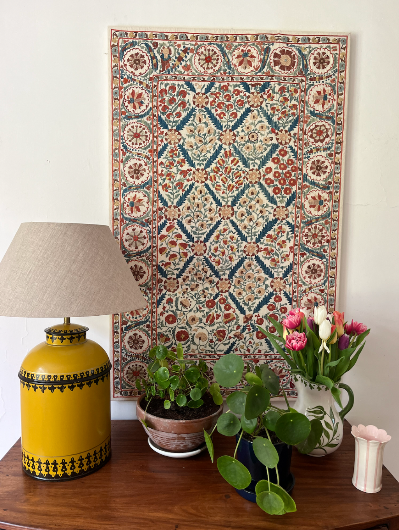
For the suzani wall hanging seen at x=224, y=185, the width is 58.5 centimeters.
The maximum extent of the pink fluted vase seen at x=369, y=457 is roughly 13.8 centimeters.
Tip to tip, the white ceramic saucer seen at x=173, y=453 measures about 12.4 centimeters.
